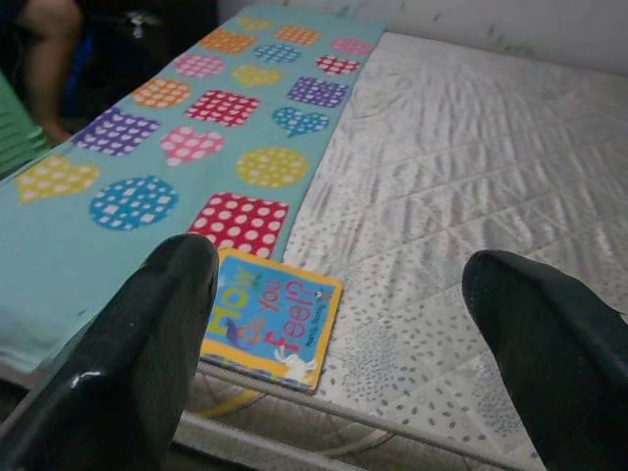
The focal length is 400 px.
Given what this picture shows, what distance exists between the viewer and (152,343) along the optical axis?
63 mm

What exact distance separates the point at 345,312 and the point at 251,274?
0.457ft

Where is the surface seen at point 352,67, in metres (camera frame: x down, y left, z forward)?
(-0.476, -0.102, 1.121)

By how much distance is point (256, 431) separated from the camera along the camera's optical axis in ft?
1.511

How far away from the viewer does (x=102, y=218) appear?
2.014ft

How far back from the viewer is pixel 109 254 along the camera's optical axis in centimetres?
56.2

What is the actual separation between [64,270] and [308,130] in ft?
1.731

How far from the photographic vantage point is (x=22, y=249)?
21.78 inches

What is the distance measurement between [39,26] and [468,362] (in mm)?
1267

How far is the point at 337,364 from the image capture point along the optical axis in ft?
1.582

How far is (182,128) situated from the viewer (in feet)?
2.682

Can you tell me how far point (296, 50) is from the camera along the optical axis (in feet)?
3.776

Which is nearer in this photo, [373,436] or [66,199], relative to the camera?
[373,436]

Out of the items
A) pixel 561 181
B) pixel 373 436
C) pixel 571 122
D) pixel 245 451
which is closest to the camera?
pixel 373 436

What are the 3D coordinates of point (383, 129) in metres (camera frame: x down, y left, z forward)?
(-0.240, -0.149, 0.892)

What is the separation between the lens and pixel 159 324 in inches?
2.59

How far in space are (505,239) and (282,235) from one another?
0.370 metres

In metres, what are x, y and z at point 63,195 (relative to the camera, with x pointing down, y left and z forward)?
(-0.066, 0.405, 0.641)

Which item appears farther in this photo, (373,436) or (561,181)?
(561,181)

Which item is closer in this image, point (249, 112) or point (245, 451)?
point (245, 451)

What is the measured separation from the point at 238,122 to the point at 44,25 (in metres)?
0.650

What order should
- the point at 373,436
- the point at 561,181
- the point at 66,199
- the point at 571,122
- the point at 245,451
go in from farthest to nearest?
the point at 571,122 > the point at 561,181 > the point at 66,199 > the point at 245,451 > the point at 373,436

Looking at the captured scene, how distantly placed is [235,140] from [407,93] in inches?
19.40
